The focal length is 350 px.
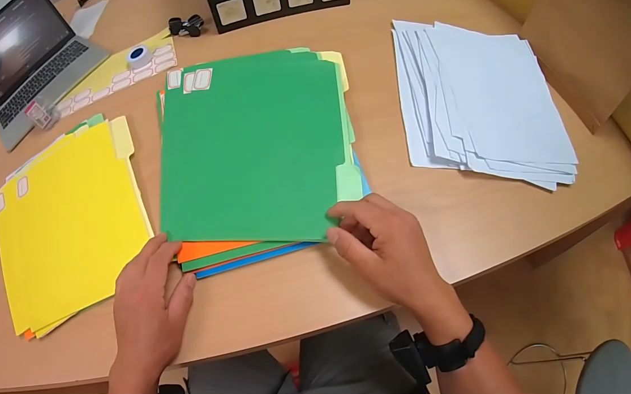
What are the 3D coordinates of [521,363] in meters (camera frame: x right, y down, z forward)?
(0.757, 0.540, 0.965)

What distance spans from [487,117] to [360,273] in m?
0.329

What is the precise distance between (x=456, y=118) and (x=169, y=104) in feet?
1.415

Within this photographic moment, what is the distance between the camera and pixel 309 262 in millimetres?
397

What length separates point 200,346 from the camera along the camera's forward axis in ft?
1.162

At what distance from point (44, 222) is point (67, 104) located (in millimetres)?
291

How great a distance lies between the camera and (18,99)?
582mm

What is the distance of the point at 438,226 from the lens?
41.2cm

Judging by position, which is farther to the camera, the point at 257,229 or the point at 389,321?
the point at 389,321

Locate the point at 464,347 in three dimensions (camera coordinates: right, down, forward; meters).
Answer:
(0.164, 0.150, 0.318)

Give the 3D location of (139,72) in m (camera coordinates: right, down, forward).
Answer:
(-0.324, -0.250, 0.577)

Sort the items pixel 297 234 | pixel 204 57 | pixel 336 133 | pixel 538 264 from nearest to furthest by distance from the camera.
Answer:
pixel 297 234, pixel 336 133, pixel 204 57, pixel 538 264

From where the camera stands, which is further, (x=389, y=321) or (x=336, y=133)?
(x=389, y=321)

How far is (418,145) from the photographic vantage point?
473 millimetres

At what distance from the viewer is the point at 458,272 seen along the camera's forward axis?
38.8 cm

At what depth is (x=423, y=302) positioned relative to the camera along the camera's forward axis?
32.9 centimetres

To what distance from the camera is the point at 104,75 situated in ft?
1.910

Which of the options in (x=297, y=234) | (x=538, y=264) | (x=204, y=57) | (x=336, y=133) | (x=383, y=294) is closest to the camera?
(x=383, y=294)

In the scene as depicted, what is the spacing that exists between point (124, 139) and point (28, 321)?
1.040ft

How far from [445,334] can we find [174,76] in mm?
537

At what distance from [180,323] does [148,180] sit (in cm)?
22.1

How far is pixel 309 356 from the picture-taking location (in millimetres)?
593

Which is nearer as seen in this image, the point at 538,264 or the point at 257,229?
the point at 257,229
